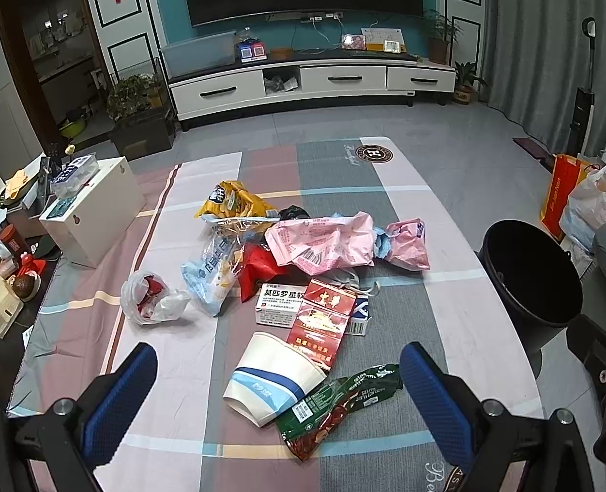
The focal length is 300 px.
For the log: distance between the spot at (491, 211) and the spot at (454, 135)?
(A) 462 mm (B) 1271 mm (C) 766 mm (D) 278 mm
C
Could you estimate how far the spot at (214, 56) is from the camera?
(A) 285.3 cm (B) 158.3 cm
B
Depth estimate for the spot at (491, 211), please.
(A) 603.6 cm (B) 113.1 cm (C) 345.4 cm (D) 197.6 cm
B
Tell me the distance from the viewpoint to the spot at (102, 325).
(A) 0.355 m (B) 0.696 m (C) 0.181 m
A
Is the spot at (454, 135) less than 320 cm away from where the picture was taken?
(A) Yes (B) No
A
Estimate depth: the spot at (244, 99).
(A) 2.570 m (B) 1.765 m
B
